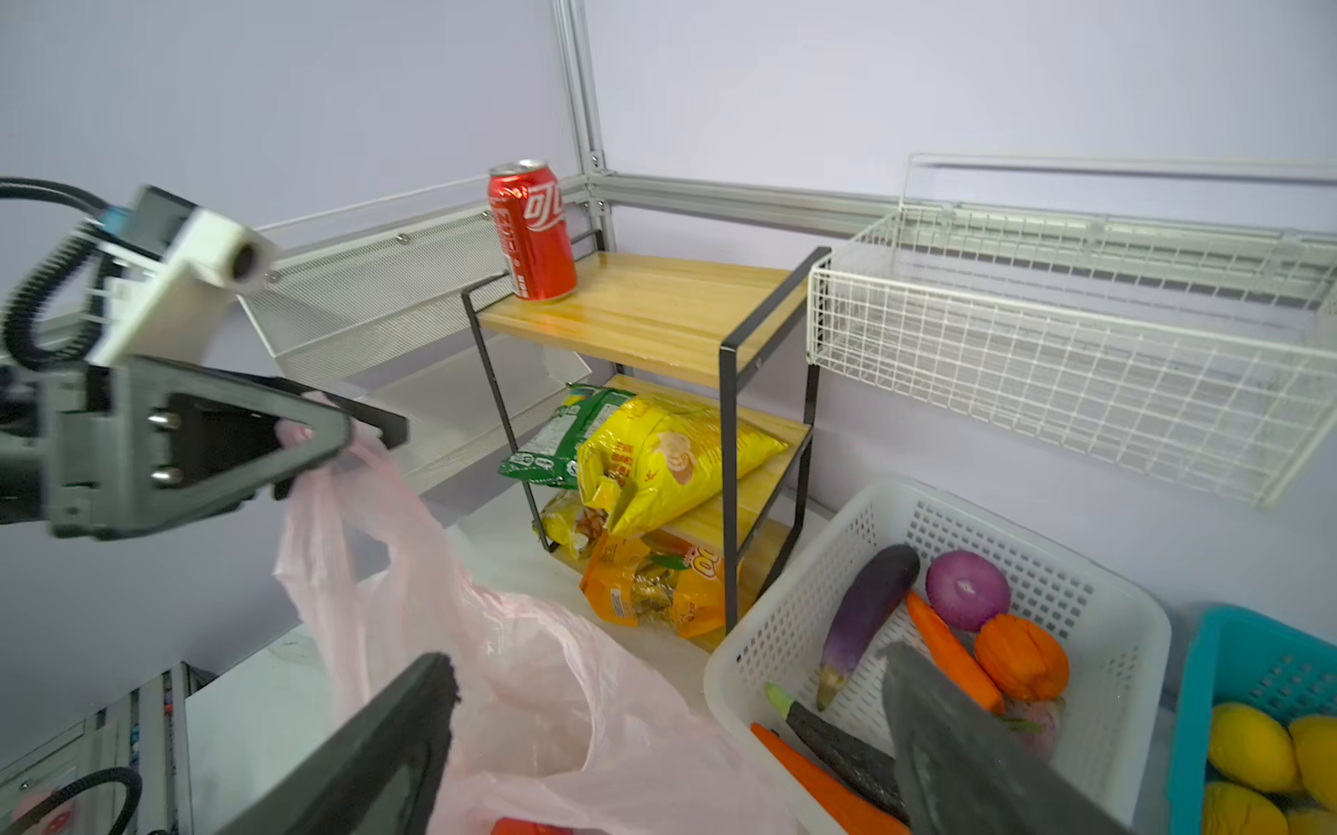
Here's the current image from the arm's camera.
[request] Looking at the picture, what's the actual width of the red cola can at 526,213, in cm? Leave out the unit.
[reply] 6.1
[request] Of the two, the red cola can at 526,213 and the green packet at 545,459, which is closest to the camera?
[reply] red cola can
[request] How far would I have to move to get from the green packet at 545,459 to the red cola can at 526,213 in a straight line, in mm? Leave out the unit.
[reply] 239
